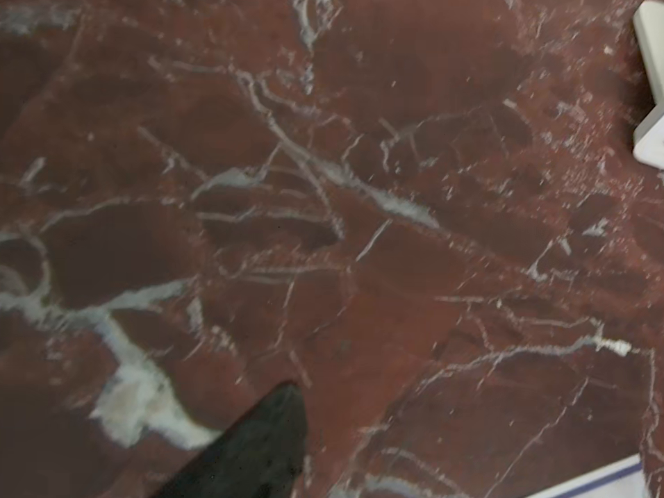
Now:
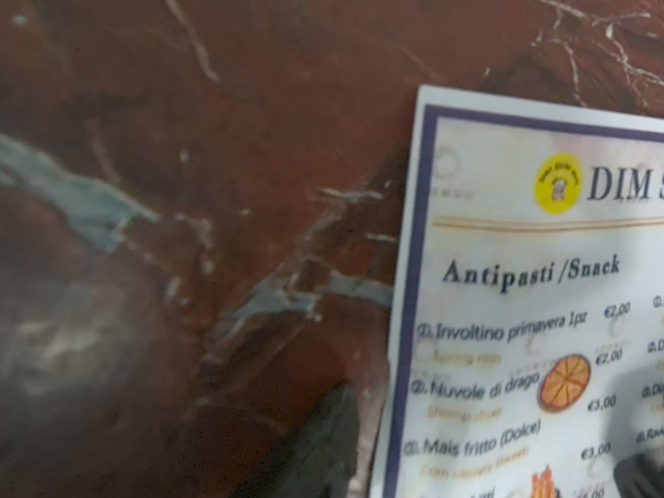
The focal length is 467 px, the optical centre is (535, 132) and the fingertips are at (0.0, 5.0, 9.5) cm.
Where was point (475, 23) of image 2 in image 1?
[425, 322]
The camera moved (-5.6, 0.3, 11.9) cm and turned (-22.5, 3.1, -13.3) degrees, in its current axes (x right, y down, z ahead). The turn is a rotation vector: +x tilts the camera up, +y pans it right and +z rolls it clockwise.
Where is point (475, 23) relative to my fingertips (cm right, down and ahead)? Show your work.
Match in image 1: (425, 322)
Lens distortion: small
With the camera's turn undone = (425, 322) rotated by (22.5, -3.1, 13.3) degrees = (388, 101)
Parallax in x = 388 - 475 = -87 px
Pixels from centre = 388 - 535 = -147 px
Depth = (focal length × move right - pixels from centre × move ahead) / parallax = (467 × (-5.6) - (-147) × 11.9) / (-87) = (-2615.2 - (-1749.3)) / (-87) = -865.9 / (-87) = 10.0 cm
Right of the camera = (x - centre x) × depth / focal length = (475 - 535) × 10.0 / 467 = -1.3 cm
Down from the camera = (y - centre y) × depth / focal length = (23 - 132) × 10.0 / 467 = -2.3 cm
Offset = (right, down, depth) - fingertips = (-1.3, -2.3, 10.0) - (0.0, 5.0, 9.5) = (-1.3, -7.3, 0.5) cm
Between the fingers? no
